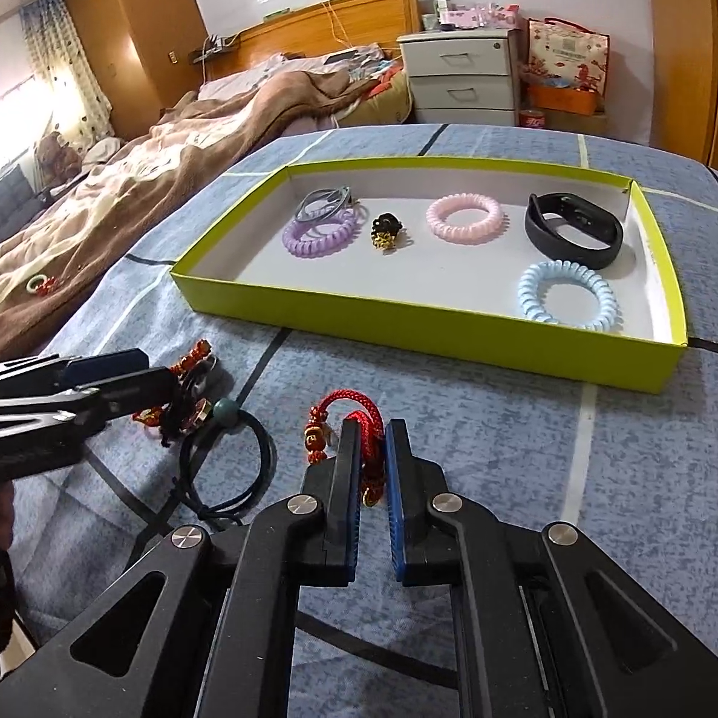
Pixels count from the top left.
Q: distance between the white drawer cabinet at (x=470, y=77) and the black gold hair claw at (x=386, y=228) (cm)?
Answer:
121.2
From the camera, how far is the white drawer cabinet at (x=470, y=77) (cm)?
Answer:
102.8
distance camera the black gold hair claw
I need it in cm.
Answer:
22.3
